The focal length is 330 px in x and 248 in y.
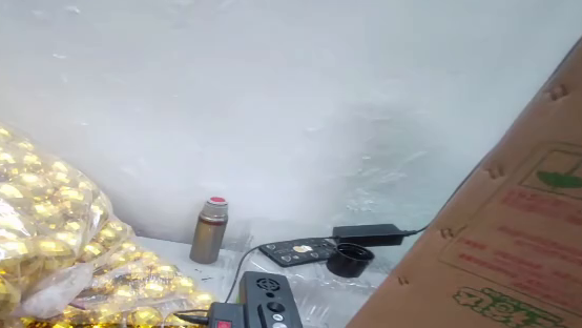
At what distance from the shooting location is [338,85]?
2.405ft

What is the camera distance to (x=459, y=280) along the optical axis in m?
0.432

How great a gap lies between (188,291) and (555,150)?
505 mm

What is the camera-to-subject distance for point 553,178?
403mm

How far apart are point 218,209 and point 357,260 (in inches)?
11.20

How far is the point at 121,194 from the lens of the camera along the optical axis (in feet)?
2.384

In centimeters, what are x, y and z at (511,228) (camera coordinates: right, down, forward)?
(22.9, 9.6, 41.1)

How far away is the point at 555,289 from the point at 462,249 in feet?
0.304

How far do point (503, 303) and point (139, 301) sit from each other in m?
0.482

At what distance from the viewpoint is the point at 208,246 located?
66.7cm

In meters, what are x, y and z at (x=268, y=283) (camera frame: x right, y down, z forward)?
(-0.017, 0.153, 0.309)

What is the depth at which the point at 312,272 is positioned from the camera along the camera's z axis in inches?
20.99

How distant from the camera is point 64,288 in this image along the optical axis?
0.287 meters

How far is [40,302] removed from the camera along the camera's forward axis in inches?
10.19

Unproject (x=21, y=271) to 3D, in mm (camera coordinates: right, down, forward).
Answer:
(-265, 131, 253)

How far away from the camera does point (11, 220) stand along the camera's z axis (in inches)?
11.44

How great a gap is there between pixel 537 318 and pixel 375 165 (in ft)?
1.575
